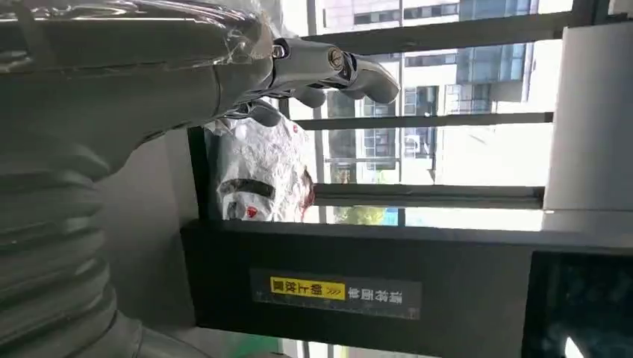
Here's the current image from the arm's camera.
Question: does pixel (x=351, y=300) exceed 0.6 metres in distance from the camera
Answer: No

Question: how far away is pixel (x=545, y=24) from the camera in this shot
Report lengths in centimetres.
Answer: 104.3 centimetres

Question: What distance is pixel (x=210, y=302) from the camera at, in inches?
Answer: 13.9 inches

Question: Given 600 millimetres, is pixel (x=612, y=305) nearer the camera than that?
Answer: Yes

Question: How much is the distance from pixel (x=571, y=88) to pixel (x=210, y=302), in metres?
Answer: 1.232 metres

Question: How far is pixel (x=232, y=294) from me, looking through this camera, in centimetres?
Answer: 34.6 centimetres

